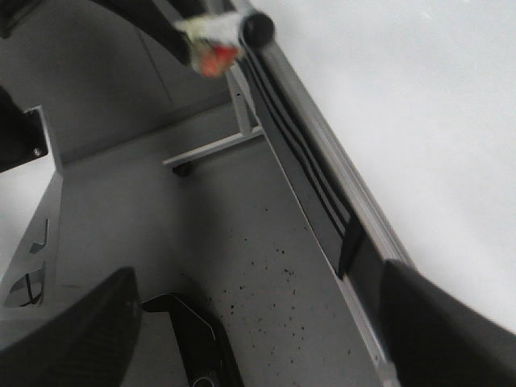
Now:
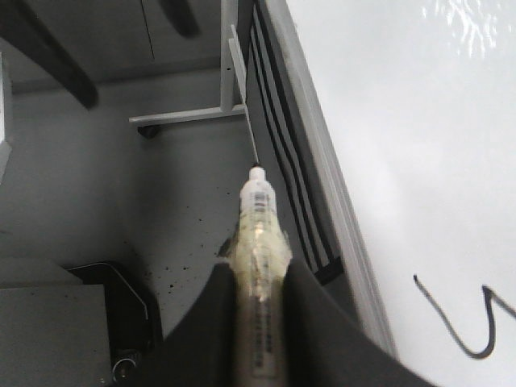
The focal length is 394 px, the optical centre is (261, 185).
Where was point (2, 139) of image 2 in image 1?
[54, 170]
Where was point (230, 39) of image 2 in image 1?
[231, 67]
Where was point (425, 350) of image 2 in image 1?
[421, 236]
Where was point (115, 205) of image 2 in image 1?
[166, 242]
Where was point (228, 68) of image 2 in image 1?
[238, 94]
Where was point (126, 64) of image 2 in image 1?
[151, 116]
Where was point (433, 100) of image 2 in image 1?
[379, 34]
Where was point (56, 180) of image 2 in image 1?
[111, 232]
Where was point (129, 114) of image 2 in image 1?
[162, 158]
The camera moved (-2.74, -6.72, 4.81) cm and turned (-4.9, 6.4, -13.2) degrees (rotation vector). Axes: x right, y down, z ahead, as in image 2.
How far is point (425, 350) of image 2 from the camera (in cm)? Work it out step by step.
Same point in image 1: (421, 236)
Lens distortion: small
Without the rotation = (421, 236) rotated by (4.9, -6.4, 13.2) degrees = (360, 230)
Disparity in y = 230 - 350 = -120 px
Pixels from centre = 230 - 185 = 45 px
Depth = (focal length * move down - pixels from centre * move ahead) / disparity = (394 * (-6.72) - 45 * 4.81) / (-120) = (-2647.68 - 216.45) / (-120) = -2864.13 / (-120) = 23.9 cm
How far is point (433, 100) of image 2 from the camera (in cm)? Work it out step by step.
Same point in image 1: (379, 34)
Lens distortion: small
Without the rotation = (379, 34) rotated by (4.9, -6.4, 13.2) degrees = (371, 26)
Disparity in y = 26 - 100 = -74 px
Pixels from centre = 26 - 185 = -159 px
Depth = (focal length * move down - pixels from centre * move ahead) / disparity = (394 * (-6.72) - (-159) * 4.81) / (-74) = (-2647.68 - (-764.79)) / (-74) = -1882.89 / (-74) = 25.4 cm
